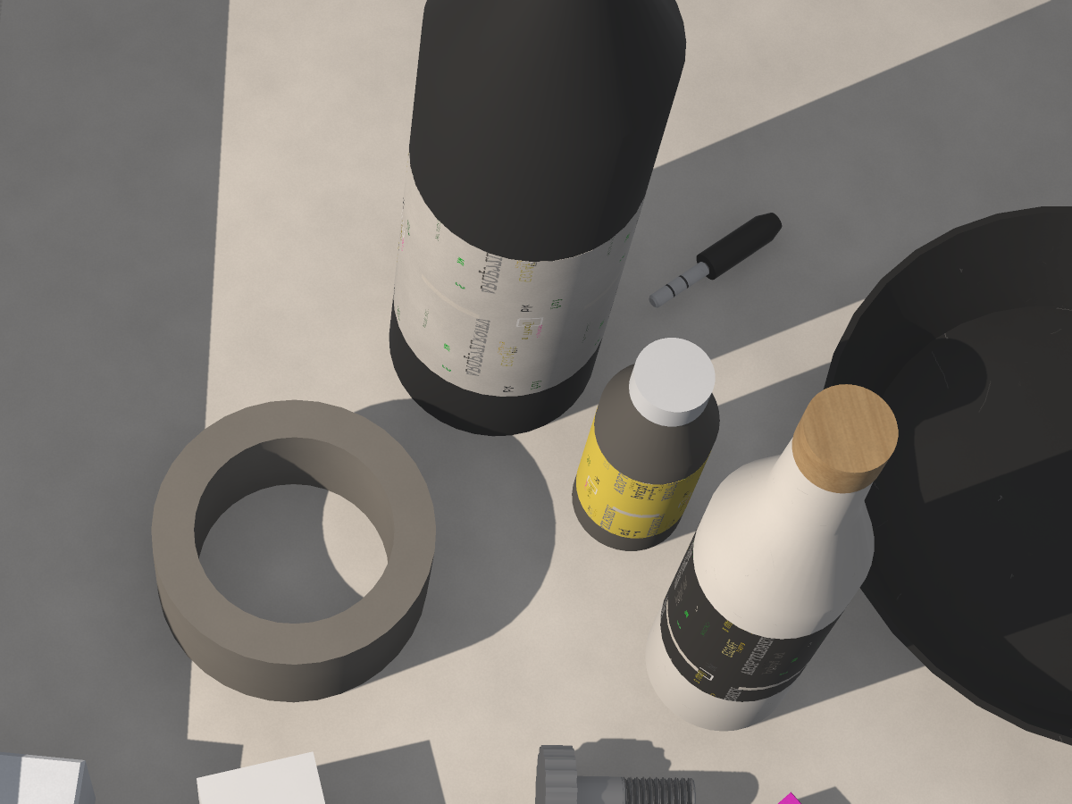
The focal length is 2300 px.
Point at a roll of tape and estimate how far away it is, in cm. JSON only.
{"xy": [287, 458], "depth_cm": 90.8}
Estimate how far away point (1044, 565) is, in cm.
94.9
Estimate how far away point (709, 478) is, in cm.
95.4
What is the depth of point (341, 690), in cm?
89.6
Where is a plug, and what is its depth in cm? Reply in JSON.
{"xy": [723, 255], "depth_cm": 98.4}
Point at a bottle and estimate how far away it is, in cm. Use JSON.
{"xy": [772, 566], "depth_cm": 76.9}
